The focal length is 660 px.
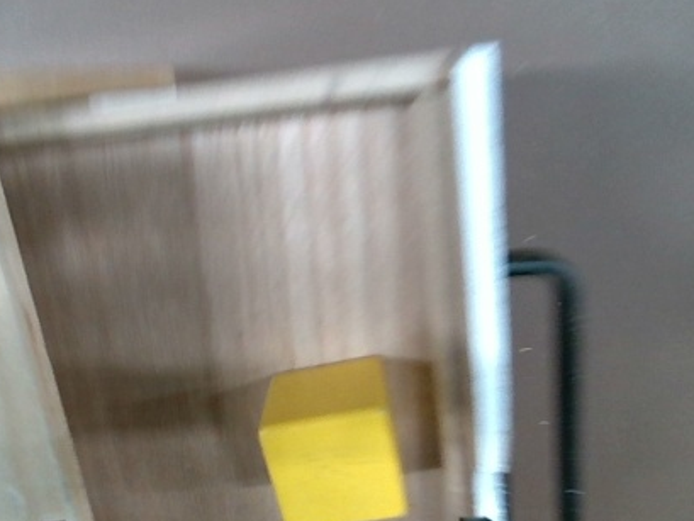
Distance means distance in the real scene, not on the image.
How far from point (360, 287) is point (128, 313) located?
0.102 m

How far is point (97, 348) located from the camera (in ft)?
0.941

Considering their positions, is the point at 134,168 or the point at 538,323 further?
the point at 538,323

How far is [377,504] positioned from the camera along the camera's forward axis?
0.253 meters

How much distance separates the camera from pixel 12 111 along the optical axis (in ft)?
0.782

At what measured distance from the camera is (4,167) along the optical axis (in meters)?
0.264

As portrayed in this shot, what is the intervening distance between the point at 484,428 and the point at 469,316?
0.039 m

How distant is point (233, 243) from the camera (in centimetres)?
26.9

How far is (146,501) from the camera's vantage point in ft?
1.022

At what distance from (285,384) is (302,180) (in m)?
0.085

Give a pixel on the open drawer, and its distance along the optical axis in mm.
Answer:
(270,219), 265 mm

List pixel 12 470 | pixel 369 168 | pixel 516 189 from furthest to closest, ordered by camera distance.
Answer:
pixel 516 189 > pixel 369 168 > pixel 12 470

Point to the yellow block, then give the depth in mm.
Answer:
(333, 443), 246 mm

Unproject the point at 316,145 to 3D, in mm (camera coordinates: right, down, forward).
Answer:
(-12, -44, 256)

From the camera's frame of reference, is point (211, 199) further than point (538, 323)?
No

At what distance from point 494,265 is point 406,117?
0.076m

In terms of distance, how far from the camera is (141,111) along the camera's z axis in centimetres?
24.0

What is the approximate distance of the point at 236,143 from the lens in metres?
0.257

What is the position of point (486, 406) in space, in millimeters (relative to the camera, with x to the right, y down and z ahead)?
(46, 48, 217)
